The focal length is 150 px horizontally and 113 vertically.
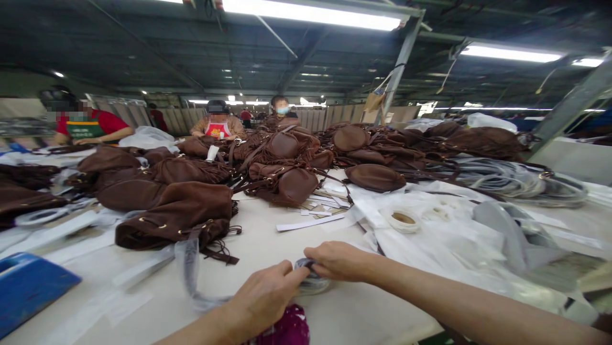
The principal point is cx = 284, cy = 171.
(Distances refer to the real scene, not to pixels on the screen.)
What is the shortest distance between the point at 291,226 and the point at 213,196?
0.239 meters

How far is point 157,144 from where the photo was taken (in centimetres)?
116.0

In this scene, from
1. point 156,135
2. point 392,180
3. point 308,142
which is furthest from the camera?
point 156,135

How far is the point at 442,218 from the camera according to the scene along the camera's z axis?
0.434 m

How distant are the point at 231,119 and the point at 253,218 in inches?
63.91

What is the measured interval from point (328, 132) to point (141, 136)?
61.11 inches

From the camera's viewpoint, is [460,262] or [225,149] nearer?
[460,262]

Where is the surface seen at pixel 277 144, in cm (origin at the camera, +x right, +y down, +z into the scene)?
(-2.6, -13.7, 58.6)

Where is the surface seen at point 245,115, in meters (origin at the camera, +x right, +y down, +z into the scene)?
(-1.906, -3.609, 7.360)

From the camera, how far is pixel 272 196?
1.640 ft

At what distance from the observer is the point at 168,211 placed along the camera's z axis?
0.380m

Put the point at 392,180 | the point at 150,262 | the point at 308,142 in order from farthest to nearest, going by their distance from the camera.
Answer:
the point at 308,142, the point at 392,180, the point at 150,262

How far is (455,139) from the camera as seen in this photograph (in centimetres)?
77.6

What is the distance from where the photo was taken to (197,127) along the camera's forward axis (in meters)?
1.612

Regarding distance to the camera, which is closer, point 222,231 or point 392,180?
point 222,231

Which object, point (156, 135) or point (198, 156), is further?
point (156, 135)

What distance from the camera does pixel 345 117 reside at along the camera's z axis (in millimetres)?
2905

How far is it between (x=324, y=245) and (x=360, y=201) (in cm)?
26.7

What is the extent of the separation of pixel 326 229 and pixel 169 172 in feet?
1.733

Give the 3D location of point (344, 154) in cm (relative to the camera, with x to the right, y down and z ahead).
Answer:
(36.4, -13.0, 91.3)

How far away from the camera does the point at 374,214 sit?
433mm

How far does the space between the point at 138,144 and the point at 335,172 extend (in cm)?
136.2

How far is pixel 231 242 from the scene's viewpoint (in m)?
0.369
